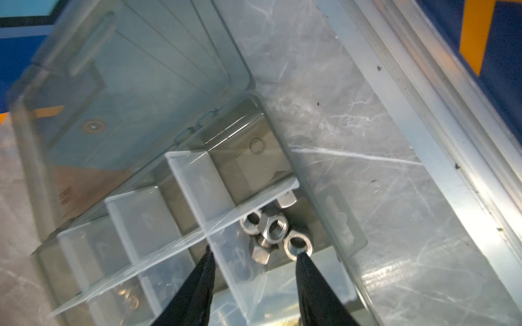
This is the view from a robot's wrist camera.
How far laterally do the gripper fingers have to travel to be aligned with the silver nut near 272,226? Answer: right: 1.4 centimeters
How far forward is the silver nut near 272,226, measured from the fingertips along where the gripper points? Answer: 5.5 centimeters
